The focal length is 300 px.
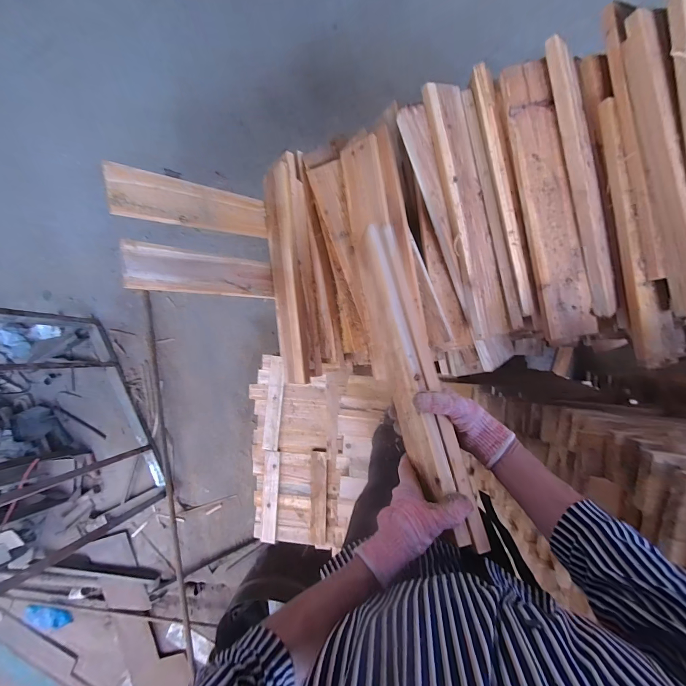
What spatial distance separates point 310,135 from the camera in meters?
2.054

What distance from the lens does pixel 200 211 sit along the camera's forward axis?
0.597 meters

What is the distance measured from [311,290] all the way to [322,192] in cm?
21.8

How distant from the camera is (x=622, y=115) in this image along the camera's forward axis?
0.525 meters

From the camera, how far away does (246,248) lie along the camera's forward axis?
6.295 feet

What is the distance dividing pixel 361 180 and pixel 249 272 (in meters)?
0.310

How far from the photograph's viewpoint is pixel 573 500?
1.098ft

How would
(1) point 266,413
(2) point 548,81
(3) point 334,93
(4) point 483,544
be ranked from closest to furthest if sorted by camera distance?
1. (4) point 483,544
2. (2) point 548,81
3. (1) point 266,413
4. (3) point 334,93

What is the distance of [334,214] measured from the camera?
674 mm

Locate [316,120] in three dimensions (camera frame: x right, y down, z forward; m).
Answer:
(-0.177, -1.493, 2.026)

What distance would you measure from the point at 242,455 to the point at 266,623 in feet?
6.136

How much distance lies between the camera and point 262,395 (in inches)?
63.59

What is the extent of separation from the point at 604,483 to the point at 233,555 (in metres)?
2.354

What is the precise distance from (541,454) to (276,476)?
1.309 metres

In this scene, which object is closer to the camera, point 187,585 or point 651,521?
point 651,521

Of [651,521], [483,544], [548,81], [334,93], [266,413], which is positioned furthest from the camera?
[334,93]

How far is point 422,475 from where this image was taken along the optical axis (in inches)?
16.90

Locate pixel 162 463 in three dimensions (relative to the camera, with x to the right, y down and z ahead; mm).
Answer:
(-1270, 843, 2126)

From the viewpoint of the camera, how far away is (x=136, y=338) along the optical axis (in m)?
2.213

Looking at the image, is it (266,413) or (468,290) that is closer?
(468,290)

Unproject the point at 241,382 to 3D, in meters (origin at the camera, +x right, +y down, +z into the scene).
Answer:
(-0.671, 0.262, 2.011)

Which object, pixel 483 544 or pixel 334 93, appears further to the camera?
pixel 334 93

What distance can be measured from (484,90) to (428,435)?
24.72 inches
